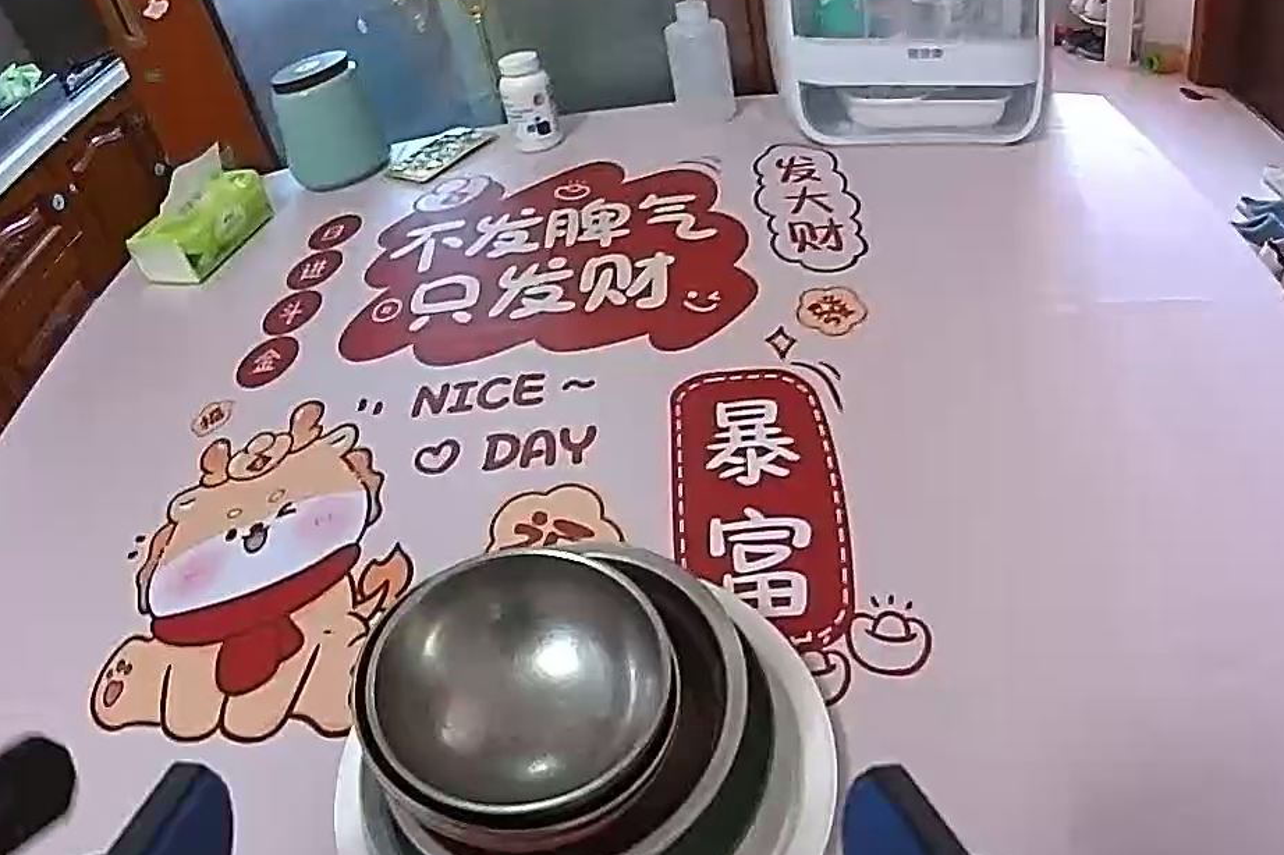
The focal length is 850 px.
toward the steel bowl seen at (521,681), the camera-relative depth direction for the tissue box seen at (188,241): closer
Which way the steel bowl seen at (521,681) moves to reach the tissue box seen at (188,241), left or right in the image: left.
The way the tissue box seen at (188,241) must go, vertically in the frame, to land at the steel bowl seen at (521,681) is down.
